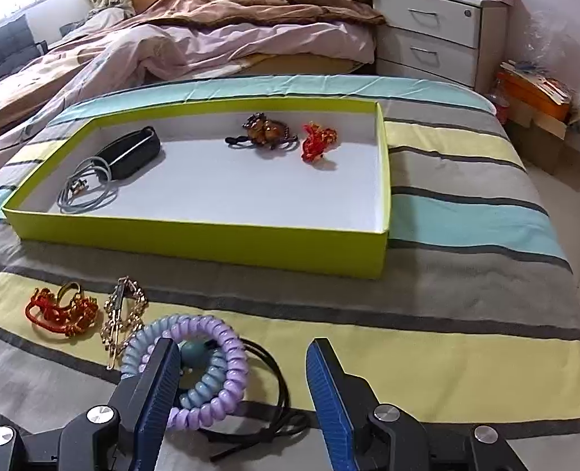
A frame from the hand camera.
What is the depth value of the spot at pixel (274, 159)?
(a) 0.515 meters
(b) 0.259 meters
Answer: (b) 0.259 meters
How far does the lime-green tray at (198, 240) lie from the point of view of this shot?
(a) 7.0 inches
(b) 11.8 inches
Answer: (a) 7.0 inches
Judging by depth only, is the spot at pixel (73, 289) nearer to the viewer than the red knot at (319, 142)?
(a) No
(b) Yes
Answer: (b) Yes
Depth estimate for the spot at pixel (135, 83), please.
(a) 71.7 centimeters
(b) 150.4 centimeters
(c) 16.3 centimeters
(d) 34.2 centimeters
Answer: (a) 71.7 centimeters
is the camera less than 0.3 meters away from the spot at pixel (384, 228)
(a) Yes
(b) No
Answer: (a) Yes
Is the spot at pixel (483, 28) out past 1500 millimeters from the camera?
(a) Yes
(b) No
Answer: (b) No
